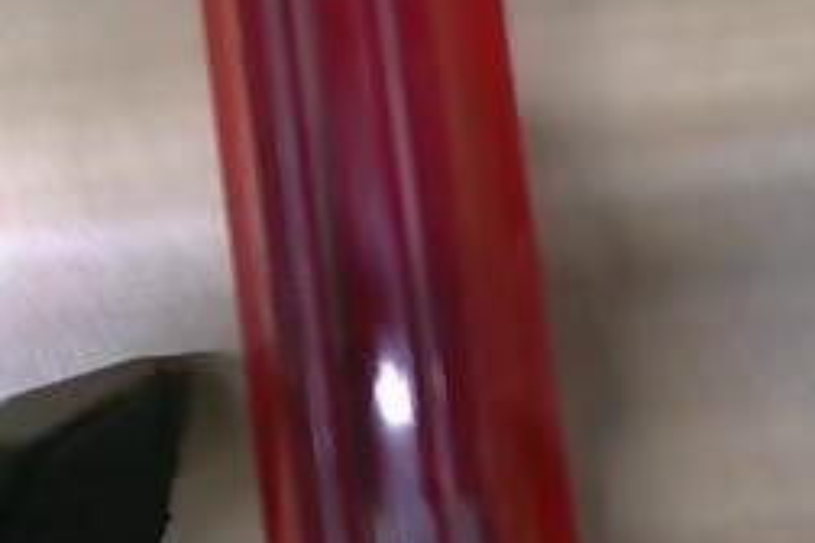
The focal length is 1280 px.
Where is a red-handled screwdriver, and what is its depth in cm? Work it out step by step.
Pixel: (392, 437)
Edges: (252, 447), (560, 407)
Size in pixels = √((560 − 252)² + (447 − 407)²) = 311 px
Physical size ≈ 2.3 cm
Depth = focal length × physical size ÷ size in pixels = 1280 × 2.3 ÷ 311 = 9.5 cm
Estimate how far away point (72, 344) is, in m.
0.106
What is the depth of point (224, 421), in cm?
10.4
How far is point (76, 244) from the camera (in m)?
0.107
